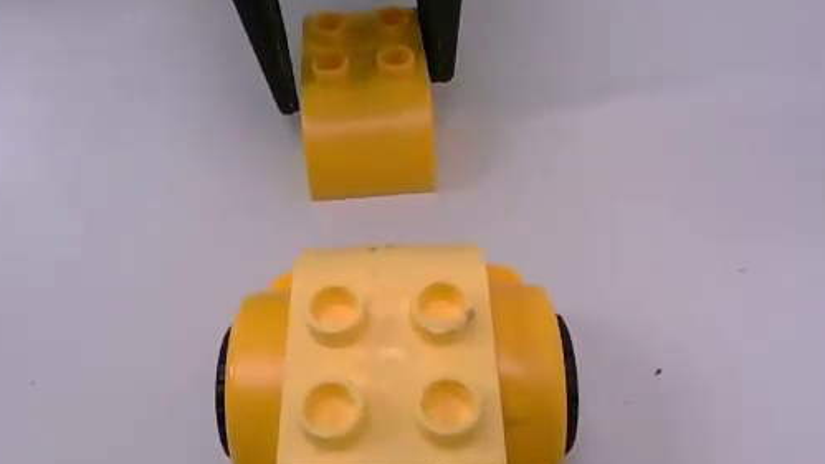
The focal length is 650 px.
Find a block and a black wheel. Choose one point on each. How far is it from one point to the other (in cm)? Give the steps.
Block: at (366, 85), depth ≈ 15.6 cm
Black wheel: at (564, 332), depth ≈ 11.3 cm
Offset across the image ≈ 6.7 cm
Depth offset = 15.6 - 11.3 = 4.3 cm
Distance = √(offset across the image² + depth offset²) = √(6.7² + 4.3²) = 8.0 cm
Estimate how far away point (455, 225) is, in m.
0.16
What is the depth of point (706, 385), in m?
0.13
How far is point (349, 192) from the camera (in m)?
0.16
